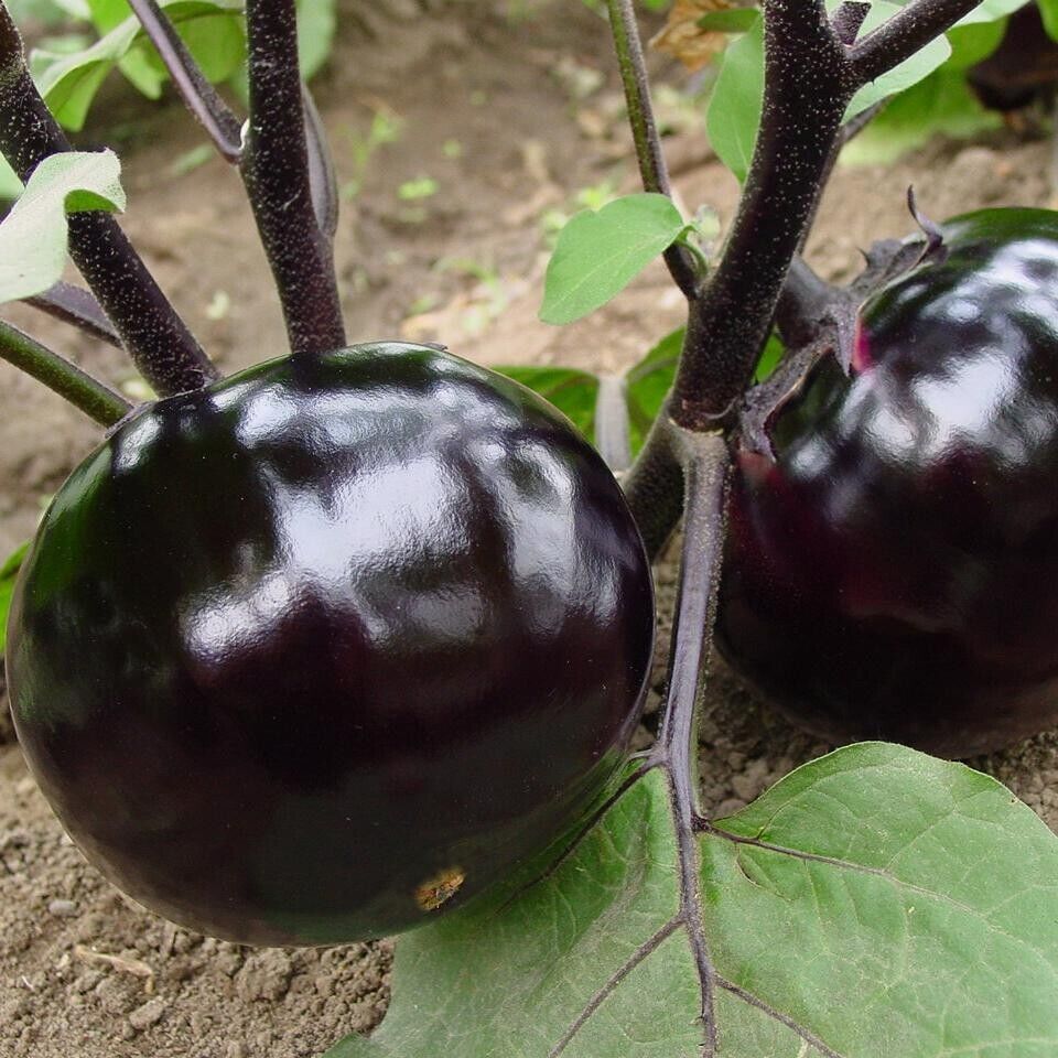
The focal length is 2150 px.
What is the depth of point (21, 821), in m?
0.557
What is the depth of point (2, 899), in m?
0.527
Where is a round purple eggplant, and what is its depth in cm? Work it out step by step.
Pixel: (330, 643)
Edge pixels: (30, 766), (629, 519)
Size in the image = sqrt((629 - 30)^2 + (766 - 519)^2) = 648 px
Real size: about 12.5 cm
Distance = focal length * real size / size in the image = 2150 * 12.5 / 648 = 41.5 cm
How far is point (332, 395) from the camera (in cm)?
42.8
